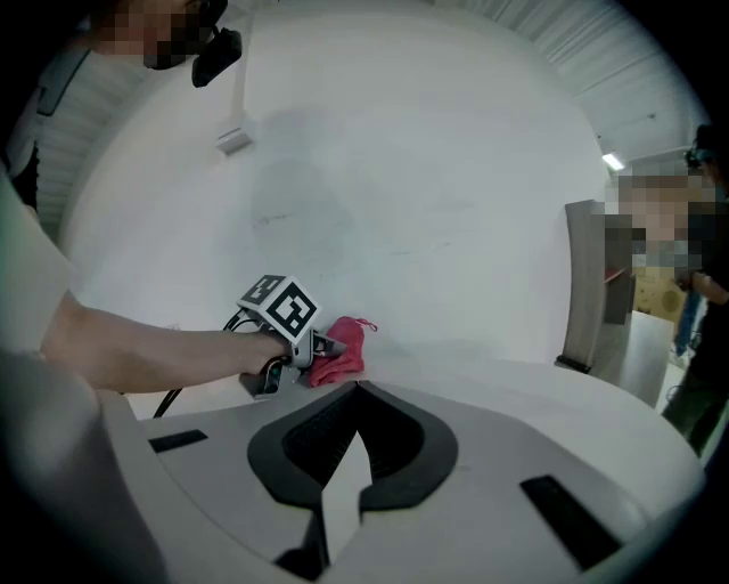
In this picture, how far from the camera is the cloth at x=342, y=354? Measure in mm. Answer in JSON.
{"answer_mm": 309}
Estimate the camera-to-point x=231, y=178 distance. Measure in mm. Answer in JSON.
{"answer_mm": 305}
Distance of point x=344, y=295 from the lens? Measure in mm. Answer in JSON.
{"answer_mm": 370}
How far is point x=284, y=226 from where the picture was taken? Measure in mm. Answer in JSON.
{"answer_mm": 337}
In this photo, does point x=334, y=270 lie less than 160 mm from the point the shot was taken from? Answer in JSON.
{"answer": false}
